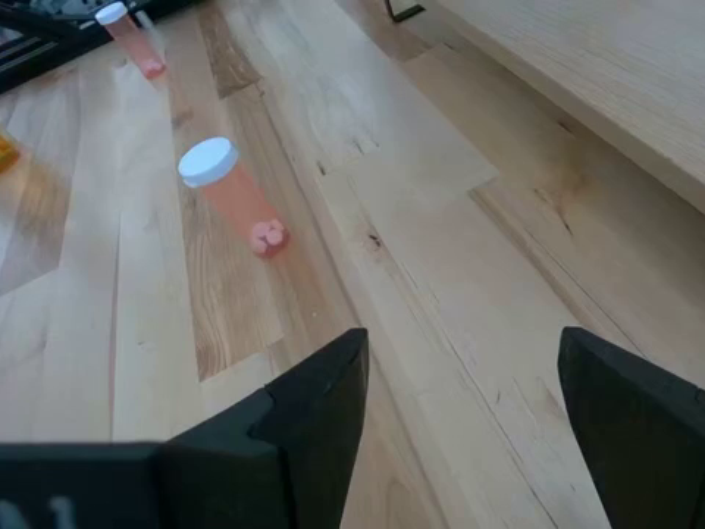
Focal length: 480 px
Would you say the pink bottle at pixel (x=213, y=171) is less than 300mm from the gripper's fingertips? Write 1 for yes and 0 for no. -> 1
